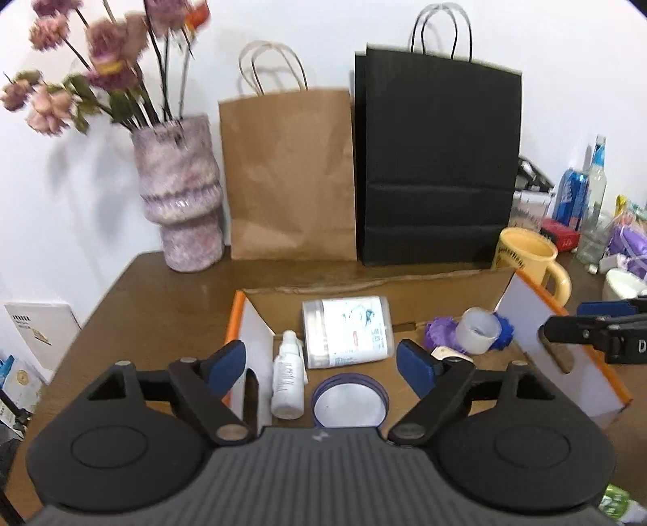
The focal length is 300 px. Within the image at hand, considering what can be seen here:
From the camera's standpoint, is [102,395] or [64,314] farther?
[64,314]

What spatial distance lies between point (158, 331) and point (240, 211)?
9.27 inches

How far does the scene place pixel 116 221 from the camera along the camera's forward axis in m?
0.526

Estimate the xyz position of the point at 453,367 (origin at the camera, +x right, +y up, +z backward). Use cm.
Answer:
(4.5, -3.4, -9.3)

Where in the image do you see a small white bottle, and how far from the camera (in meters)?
[288,382], 0.252 meters

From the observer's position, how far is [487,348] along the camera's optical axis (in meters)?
0.280

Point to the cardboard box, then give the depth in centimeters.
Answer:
[561, 364], 23.3 centimeters

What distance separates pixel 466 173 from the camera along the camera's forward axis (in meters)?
0.401

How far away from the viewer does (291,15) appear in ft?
1.166

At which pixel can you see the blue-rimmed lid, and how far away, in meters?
(350,406), 0.257 meters

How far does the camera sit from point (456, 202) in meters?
0.425

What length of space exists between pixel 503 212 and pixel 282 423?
1.478 feet

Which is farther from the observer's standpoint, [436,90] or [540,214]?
[540,214]

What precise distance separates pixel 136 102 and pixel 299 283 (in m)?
0.360

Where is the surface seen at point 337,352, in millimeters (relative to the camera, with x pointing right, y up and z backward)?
(14, -76, -271)

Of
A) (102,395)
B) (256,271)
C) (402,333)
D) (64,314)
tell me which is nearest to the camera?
(102,395)

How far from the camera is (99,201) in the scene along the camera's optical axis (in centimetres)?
49.8

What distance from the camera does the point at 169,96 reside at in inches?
16.09

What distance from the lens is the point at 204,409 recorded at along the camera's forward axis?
0.067 metres

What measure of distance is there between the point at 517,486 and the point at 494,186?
47.4 centimetres

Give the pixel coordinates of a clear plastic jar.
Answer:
(348, 331)
